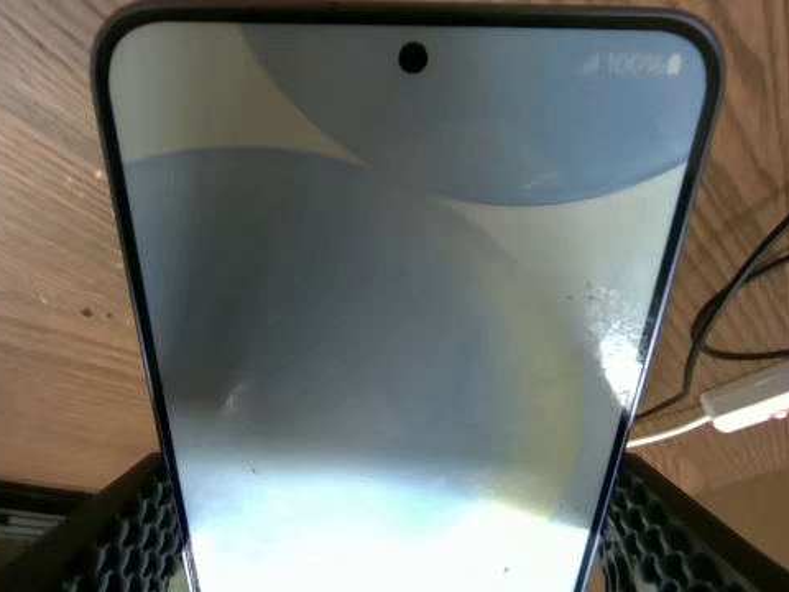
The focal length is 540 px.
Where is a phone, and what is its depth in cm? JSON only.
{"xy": [403, 171], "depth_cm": 6.7}
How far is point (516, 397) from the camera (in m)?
0.08
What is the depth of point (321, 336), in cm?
7.7
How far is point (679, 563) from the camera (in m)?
0.07
